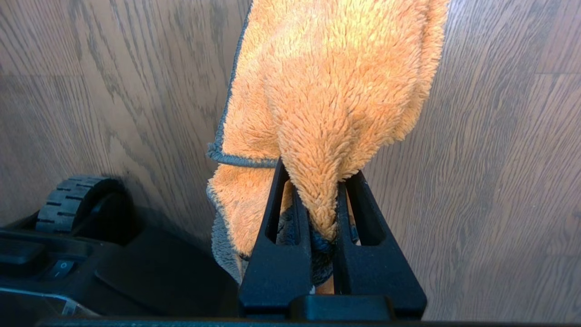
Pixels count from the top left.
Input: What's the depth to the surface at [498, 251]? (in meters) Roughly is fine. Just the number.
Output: 0.51
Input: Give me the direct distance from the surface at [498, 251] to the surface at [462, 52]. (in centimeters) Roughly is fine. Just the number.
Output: 36
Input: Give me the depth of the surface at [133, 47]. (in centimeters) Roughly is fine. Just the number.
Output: 41
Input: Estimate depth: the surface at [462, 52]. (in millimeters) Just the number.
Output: 367
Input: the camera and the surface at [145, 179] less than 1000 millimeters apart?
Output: yep
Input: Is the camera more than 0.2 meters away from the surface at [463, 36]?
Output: yep
